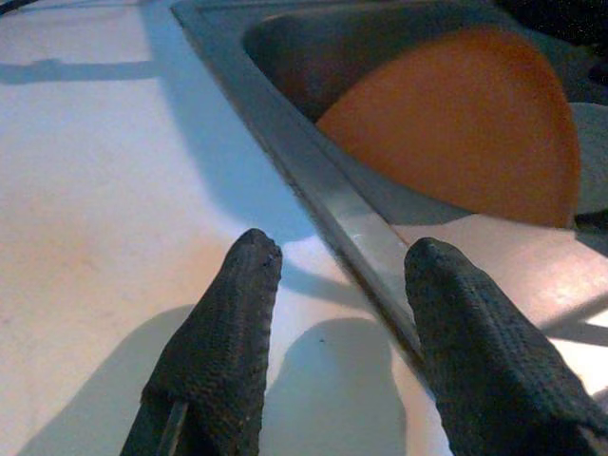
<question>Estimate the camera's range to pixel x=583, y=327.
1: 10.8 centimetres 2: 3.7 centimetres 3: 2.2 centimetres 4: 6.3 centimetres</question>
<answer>1</answer>
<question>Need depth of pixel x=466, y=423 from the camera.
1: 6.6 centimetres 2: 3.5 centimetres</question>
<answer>1</answer>
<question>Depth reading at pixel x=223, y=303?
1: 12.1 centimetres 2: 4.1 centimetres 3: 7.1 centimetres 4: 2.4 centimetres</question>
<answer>3</answer>
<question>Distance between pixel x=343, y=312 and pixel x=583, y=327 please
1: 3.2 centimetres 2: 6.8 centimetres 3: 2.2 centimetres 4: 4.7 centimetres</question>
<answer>2</answer>
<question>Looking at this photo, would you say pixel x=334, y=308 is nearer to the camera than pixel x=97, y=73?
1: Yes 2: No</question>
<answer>1</answer>
